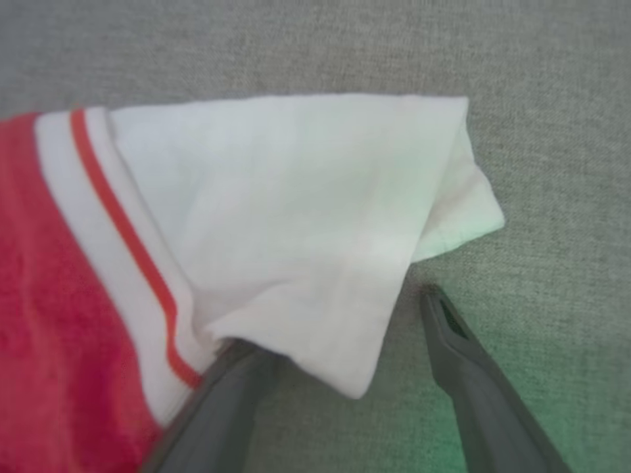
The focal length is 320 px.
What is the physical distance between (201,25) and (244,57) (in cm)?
2.2

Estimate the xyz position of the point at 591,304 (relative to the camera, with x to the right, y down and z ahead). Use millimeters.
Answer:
(79, 20, 84)

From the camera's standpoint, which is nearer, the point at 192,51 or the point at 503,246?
the point at 503,246

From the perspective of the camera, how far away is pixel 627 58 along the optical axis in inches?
3.82

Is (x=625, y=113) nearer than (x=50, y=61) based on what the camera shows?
Yes

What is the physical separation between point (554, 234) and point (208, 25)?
5.24 inches

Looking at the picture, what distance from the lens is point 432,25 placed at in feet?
0.351

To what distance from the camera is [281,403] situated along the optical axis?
9.0 cm

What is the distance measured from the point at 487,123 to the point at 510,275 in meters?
0.048

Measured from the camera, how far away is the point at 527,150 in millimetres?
94

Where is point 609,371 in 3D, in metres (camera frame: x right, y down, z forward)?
(0.082, 0.038, 0.080)

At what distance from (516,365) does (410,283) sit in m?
0.037

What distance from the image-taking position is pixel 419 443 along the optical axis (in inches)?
3.30

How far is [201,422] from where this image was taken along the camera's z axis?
0.063 m

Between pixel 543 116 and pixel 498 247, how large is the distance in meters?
0.046

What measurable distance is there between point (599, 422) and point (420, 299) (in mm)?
60

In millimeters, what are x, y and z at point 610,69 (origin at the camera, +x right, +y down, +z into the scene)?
(100, -57, 97)

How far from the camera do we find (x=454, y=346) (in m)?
0.076

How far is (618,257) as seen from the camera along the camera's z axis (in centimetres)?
8.5

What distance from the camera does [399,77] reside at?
103 millimetres
